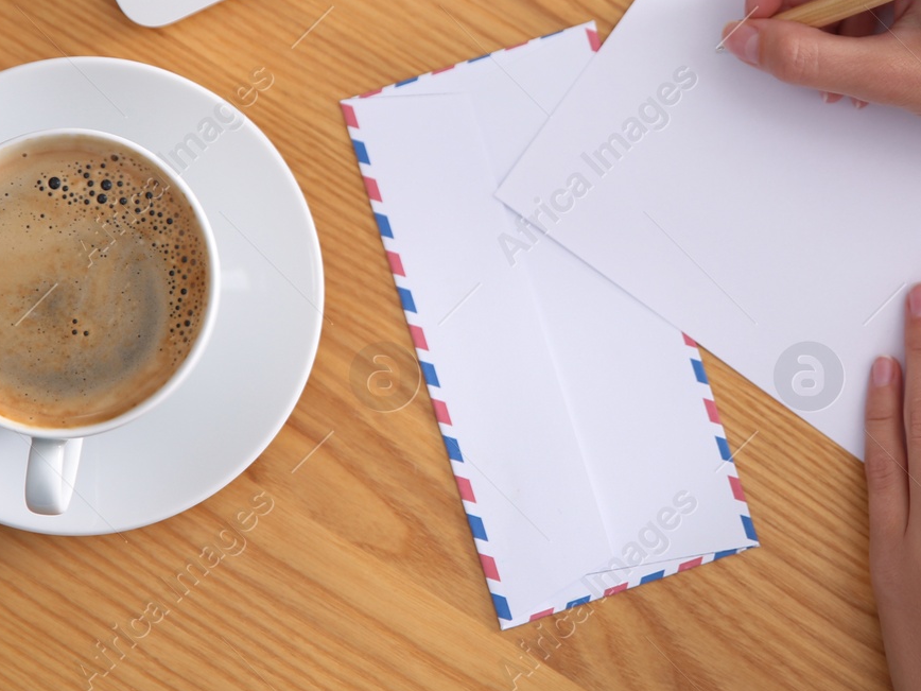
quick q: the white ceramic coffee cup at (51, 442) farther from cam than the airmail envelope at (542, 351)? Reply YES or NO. NO.
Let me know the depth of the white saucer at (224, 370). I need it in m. Roughly 0.443 metres.
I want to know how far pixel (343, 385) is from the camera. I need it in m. Roughly 0.461 metres.
